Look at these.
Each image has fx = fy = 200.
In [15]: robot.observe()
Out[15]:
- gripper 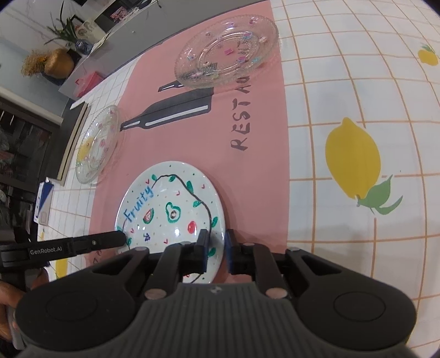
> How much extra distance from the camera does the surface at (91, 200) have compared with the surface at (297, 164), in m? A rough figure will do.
0.14
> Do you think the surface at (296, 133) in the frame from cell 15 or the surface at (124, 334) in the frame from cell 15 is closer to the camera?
surface at (124, 334) in the frame from cell 15
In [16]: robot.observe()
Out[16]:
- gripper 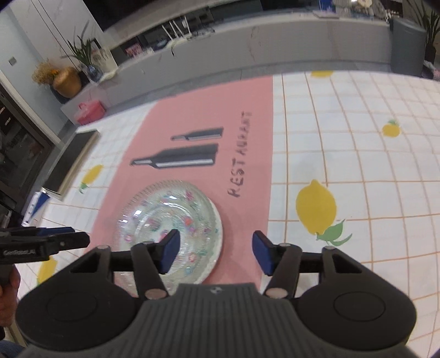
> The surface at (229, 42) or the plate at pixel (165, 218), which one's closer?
plate at pixel (165, 218)
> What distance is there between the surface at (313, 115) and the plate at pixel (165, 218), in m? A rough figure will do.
0.27
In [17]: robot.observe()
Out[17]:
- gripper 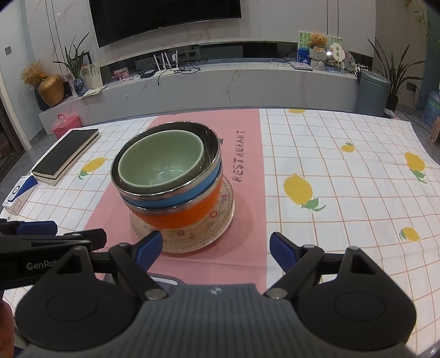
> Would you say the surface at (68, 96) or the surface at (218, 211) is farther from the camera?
surface at (68, 96)
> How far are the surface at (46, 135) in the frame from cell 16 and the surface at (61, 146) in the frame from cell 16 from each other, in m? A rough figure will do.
0.34
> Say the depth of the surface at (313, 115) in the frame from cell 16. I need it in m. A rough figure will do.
0.29
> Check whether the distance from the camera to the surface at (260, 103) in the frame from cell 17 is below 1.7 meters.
yes
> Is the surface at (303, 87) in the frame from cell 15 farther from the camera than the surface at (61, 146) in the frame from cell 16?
no
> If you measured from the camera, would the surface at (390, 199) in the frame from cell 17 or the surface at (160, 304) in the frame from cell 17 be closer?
surface at (160, 304) in the frame from cell 17
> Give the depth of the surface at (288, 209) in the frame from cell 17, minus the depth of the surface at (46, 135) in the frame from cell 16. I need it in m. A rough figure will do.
-1.49
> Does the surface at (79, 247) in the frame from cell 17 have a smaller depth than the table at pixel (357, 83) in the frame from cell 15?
yes
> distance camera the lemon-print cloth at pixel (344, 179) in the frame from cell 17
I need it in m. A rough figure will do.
0.31
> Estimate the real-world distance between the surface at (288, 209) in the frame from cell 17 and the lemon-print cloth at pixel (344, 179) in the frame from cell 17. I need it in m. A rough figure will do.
0.13
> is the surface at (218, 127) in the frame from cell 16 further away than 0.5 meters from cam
no
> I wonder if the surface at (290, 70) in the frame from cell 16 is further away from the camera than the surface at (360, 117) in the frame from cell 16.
yes
